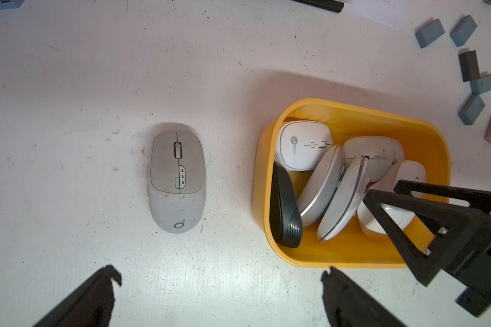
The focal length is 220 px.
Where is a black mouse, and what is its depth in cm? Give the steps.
Pixel: (286, 221)
Edge pixels: (269, 207), (296, 202)
Size in pixels = √((296 - 269)² + (207 - 202)²) = 27 px
Real size ≈ 2.8 cm
Depth = focal length · real size / size in pixels = 220 · 2.8 / 27 = 22.8 cm
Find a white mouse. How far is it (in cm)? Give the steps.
Pixel: (176, 170)
Edge pixels: (147, 181), (205, 181)
Size in pixels = 205 - 147 = 58 px
Real size ≈ 6.0 cm
Depth = focal length · real size / size in pixels = 220 · 6.0 / 58 = 22.8 cm
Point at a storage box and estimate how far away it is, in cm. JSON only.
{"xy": [353, 250], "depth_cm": 26.4}
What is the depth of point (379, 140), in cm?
29.5
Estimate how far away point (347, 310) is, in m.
0.078
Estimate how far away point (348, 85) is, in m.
0.317
